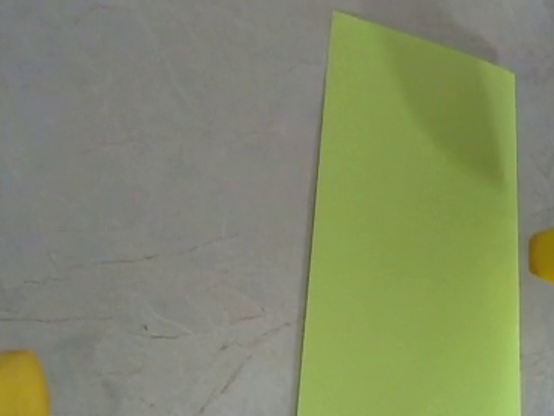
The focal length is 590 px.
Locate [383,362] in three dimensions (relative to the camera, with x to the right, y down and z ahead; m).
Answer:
(0.038, 0.054, 0.210)

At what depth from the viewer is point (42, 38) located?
16.8 cm

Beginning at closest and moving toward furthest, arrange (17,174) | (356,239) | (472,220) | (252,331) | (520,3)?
1. (17,174)
2. (252,331)
3. (356,239)
4. (472,220)
5. (520,3)

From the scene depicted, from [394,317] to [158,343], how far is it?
0.085 metres

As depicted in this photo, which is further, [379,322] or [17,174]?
[379,322]

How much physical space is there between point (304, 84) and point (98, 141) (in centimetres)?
7.3

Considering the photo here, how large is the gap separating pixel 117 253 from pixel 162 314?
22 millimetres

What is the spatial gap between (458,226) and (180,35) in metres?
0.130

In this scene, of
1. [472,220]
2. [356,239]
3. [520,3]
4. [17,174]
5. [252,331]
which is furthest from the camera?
[520,3]

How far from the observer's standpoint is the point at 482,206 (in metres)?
0.240

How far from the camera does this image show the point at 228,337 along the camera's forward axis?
0.609ft

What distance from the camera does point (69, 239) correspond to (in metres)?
0.167

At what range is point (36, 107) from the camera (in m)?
0.166

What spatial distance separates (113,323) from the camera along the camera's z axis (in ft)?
0.560

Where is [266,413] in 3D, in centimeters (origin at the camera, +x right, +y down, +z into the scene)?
(-0.3, 6.3, 18.9)

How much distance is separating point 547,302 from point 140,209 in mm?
180

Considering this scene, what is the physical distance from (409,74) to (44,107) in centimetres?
13.5

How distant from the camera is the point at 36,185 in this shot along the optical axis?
0.165 m

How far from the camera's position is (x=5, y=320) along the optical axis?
159 millimetres

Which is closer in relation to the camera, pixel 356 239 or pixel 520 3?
pixel 356 239

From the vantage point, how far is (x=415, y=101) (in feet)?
0.752

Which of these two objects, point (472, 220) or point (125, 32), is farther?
point (472, 220)

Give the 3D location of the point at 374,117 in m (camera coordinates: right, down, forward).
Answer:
(0.037, -0.034, 0.219)
